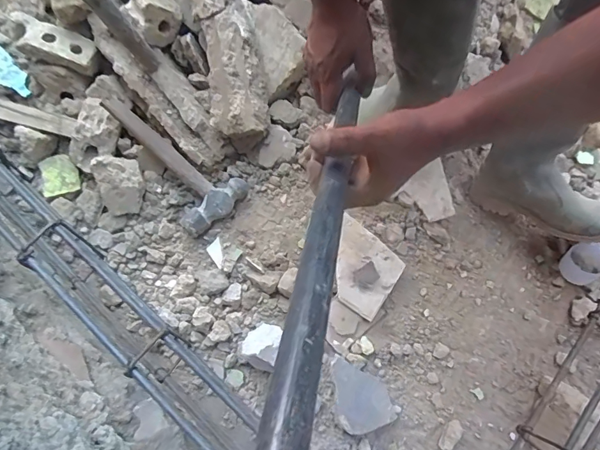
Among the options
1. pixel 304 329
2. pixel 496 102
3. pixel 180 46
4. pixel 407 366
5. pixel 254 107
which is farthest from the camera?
pixel 180 46

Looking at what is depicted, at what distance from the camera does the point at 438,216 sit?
31.97 inches

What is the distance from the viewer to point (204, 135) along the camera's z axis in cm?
85.1

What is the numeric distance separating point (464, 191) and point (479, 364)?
0.338 meters

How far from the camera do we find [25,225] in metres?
0.778

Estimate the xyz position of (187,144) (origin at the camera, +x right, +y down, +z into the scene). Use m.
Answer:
(-0.217, -0.152, 0.849)

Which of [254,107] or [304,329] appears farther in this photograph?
[254,107]

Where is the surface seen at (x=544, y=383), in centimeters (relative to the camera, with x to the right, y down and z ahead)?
(44.1, 28.7, 72.5)

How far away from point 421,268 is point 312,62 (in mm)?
431

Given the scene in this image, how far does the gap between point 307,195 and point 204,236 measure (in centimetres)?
21.4

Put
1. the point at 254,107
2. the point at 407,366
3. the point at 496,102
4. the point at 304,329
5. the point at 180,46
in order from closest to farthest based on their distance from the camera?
the point at 304,329 → the point at 496,102 → the point at 407,366 → the point at 254,107 → the point at 180,46

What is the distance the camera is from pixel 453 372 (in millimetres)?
732

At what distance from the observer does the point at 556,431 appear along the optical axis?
631mm

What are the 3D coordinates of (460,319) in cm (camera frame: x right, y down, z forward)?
(30.0, 17.9, 76.7)

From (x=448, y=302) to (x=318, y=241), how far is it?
1.830 ft

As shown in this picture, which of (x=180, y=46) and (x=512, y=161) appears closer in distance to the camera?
(x=512, y=161)

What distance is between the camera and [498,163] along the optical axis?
0.755 meters

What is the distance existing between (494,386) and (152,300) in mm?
643

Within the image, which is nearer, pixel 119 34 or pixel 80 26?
pixel 119 34

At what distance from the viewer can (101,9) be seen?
73.3 cm

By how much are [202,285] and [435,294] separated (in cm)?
43.9

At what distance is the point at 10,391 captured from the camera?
34.5 cm

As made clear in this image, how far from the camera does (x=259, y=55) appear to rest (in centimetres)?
82.3
